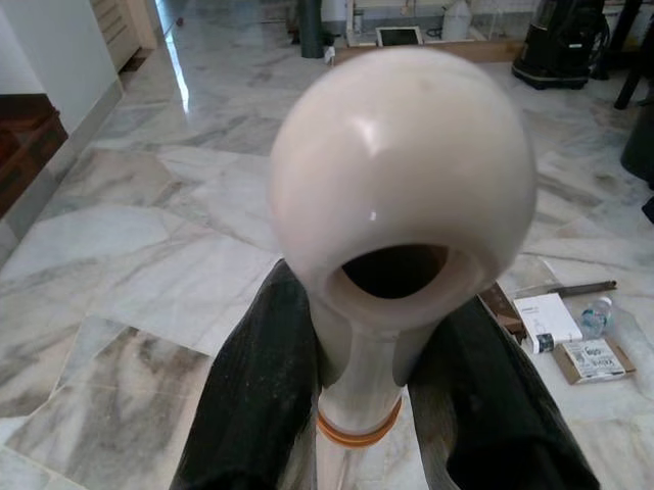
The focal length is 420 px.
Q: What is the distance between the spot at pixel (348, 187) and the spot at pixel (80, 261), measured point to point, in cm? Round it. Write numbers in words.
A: One hundred twenty-six centimetres.
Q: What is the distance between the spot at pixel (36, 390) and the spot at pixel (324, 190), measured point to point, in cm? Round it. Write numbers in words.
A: One hundred five centimetres.
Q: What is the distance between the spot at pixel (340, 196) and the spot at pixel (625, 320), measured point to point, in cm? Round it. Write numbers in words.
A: One hundred thirteen centimetres.
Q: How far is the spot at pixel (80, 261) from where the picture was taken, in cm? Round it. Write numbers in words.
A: One hundred thirteen centimetres.
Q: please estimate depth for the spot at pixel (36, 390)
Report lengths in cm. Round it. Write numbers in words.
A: Eighty-six centimetres.
